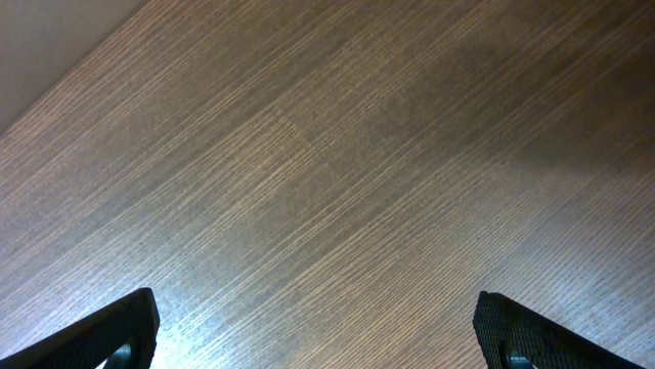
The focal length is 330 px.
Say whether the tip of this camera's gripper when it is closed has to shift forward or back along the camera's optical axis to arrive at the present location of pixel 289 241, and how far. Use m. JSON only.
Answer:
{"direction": "forward", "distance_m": 0.158}

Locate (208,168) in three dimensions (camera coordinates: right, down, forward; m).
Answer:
(-0.091, -0.011, 0.260)

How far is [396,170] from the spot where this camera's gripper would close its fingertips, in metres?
0.170

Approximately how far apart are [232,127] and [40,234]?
181 mm

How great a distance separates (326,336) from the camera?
24.6 cm

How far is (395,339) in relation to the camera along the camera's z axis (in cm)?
24.3

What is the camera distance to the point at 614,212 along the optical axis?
238mm

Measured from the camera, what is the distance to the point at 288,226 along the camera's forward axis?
253 millimetres

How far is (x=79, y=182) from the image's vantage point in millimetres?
268

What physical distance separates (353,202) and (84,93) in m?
0.238

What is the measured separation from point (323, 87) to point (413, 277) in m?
0.158

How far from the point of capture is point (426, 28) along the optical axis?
255 mm

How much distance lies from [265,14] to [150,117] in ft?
0.406

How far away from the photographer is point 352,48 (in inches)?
10.16

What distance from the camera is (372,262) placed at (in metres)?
0.247

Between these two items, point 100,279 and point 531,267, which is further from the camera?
point 100,279

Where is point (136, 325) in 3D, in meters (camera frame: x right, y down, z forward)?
(-0.047, 0.036, 0.083)

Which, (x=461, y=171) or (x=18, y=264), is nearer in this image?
(x=461, y=171)

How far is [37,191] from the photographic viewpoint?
0.270 m

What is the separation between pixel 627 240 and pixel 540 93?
0.122m

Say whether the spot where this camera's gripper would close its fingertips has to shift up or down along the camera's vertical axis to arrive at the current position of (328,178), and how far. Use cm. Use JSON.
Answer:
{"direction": "up", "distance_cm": 3.8}

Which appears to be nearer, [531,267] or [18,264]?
[531,267]

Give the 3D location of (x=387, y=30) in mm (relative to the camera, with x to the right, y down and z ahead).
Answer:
(49, -119, 257)

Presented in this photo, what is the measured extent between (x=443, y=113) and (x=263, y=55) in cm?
14.7

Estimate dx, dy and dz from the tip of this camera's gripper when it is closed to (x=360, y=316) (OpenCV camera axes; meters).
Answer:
(0.027, 0.064, 0.151)
